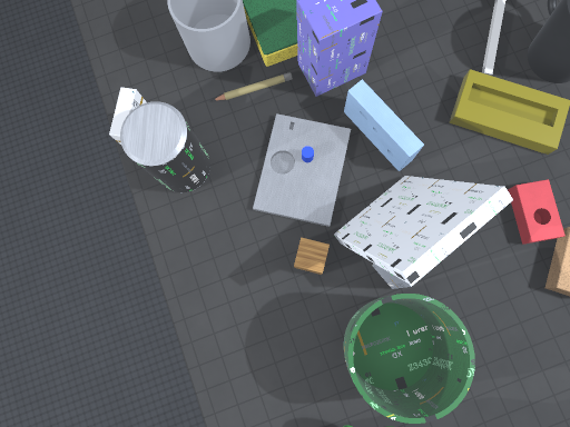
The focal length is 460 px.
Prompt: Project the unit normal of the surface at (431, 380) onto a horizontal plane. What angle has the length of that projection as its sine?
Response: 86°

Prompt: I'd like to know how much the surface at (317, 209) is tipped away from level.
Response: 0°

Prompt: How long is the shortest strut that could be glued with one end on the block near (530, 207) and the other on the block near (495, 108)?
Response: 3.9 centimeters

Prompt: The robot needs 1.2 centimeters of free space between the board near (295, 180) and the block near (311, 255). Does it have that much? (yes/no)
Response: Yes

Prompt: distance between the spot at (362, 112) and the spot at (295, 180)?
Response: 10.9 centimeters

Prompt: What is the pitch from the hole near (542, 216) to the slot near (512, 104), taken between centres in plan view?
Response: 13.5 centimeters

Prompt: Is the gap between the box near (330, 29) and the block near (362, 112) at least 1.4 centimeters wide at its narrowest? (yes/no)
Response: Yes

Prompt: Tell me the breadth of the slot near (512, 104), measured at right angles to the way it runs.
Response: 2.3 centimeters

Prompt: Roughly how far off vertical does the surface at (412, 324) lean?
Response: 90°

